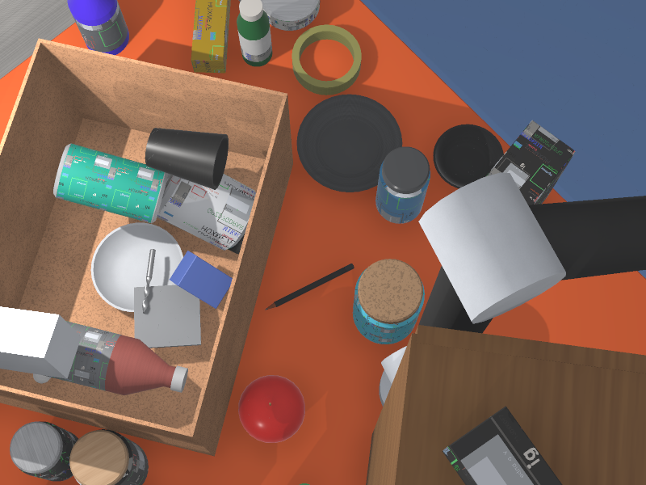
(1) I'm checking: the jar near (209, 210) further than 200 cm from the camera?
Solution: no
(2) How far is the can near (110, 183) away from the tile near (167, 317)? [cm] A rough figure will do.
Solution: 20 cm
(3) how far apart the jar near (209, 210) and the surface at (334, 178)
[cm] A rough figure will do.
Solution: 20 cm
(4) What depth would a depth sensor at the camera report for the tile near (167, 317)? [cm] A rough figure will do.
Solution: 128 cm
(5) Depth to the can near (110, 183), please. [cm] A rough figure will do.
Solution: 117 cm
(6) Looking at this photo, what's the depth of the surface at (90, 27)? [cm] A rough figure will do.
Solution: 135 cm
(7) In the actual world, the surface at (90, 27) is how far from the surface at (64, 187)? [cm] A rough figure will do.
Solution: 28 cm
